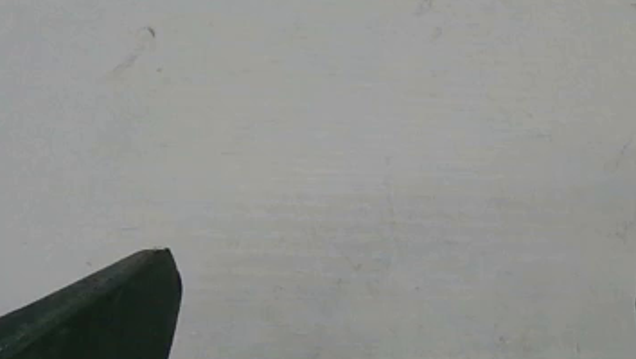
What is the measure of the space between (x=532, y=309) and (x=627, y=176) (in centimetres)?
5.2

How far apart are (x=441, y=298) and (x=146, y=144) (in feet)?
0.322

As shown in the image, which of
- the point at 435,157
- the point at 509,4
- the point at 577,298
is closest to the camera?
the point at 577,298

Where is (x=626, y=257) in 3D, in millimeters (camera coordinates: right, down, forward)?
(87, 22, 210)

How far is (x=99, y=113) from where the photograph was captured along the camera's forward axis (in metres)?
0.245

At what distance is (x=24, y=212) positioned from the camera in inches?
9.12

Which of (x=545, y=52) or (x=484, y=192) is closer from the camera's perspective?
(x=484, y=192)

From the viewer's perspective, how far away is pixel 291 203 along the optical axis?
0.742 feet

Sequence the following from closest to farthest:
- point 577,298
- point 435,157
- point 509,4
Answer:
point 577,298 < point 435,157 < point 509,4

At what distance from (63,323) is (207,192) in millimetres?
120

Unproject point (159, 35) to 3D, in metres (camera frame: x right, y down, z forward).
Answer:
(-0.049, -0.046, 0.257)

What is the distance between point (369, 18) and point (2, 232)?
126 millimetres

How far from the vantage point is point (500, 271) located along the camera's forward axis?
0.693 ft

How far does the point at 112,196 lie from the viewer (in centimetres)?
23.2

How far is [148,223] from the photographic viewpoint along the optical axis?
227mm

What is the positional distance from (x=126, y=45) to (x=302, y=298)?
102 millimetres

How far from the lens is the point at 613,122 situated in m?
0.230

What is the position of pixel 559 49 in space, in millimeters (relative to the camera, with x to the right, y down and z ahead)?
(79, -42, 244)

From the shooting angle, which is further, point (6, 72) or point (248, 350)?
point (6, 72)

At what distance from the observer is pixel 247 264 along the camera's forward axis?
219 mm

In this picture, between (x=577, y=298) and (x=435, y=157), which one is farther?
(x=435, y=157)

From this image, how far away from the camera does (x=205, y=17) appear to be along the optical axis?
260 millimetres

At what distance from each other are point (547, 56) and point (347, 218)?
0.278 feet
